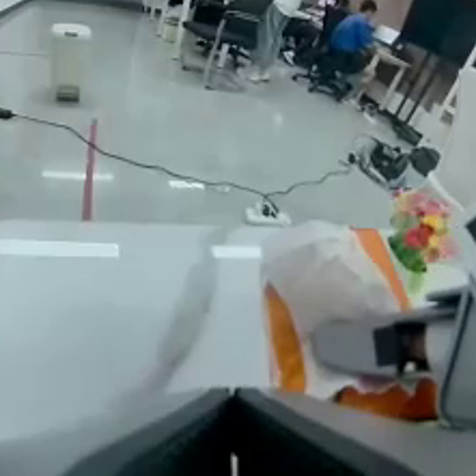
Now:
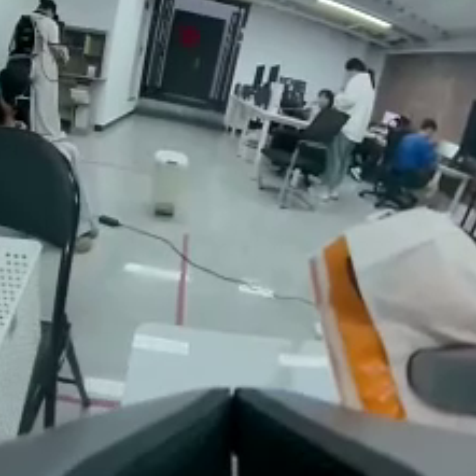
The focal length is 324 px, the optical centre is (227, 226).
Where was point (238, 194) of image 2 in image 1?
[156, 75]
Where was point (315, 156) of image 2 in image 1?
[244, 29]
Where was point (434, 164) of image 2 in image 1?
[371, 48]
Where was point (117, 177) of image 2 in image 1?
[15, 65]
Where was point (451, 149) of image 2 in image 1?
[390, 35]
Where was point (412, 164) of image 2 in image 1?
[349, 47]
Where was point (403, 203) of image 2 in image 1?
[338, 89]
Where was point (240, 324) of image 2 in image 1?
[160, 215]
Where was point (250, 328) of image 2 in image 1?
[173, 219]
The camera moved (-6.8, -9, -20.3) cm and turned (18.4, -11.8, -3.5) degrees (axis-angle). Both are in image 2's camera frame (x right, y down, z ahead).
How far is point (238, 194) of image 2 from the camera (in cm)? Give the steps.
In image 1: (156, 75)
Lens distortion: too large to triangulate
Depth by eye ≈ 292.9 cm
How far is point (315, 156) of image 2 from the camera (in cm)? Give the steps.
In image 1: (244, 29)
Lens distortion: too large to triangulate
Depth by eye ≈ 281.0 cm
